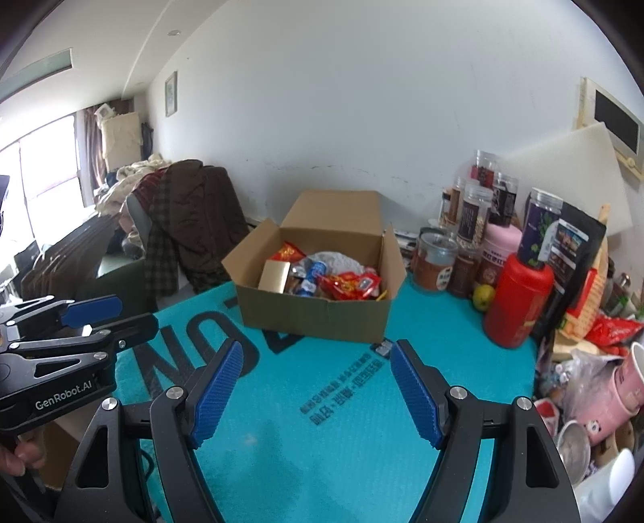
<question>the depth at the surface at column 364, row 190? A rough figure will do.</question>
<answer>69 cm</answer>
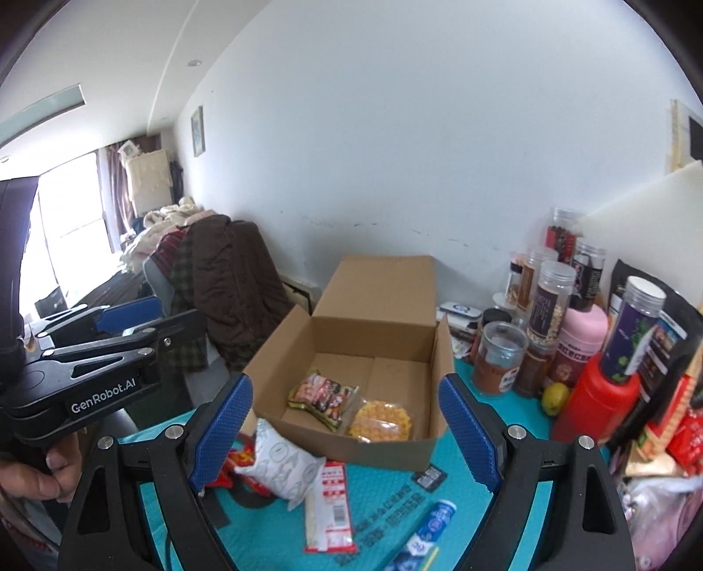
<question>the depth at the surface at column 137, row 279? A rough figure will do.</question>
<answer>91 cm</answer>
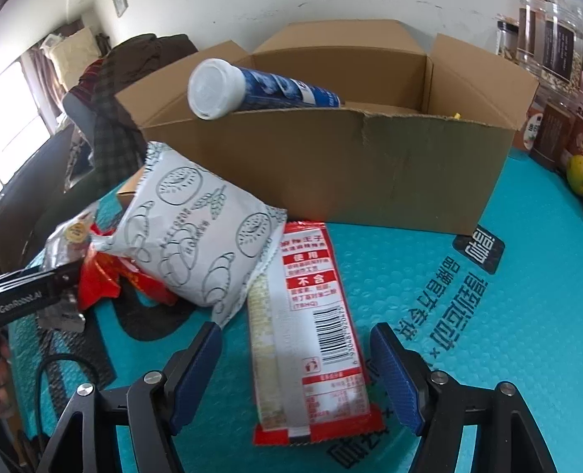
<question>the depth at the surface at column 214, row 166? A rough figure will do.</question>
<answer>15 cm</answer>
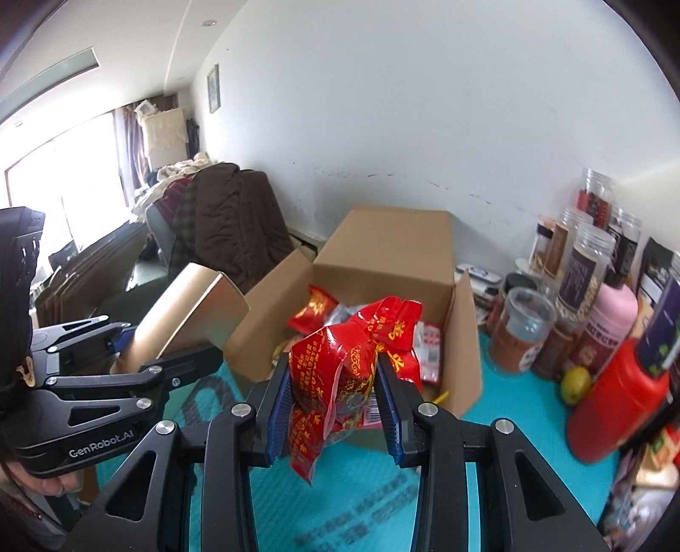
<question>the depth at the surface at column 441, row 393? A rough figure will do.</question>
<answer>28 cm</answer>
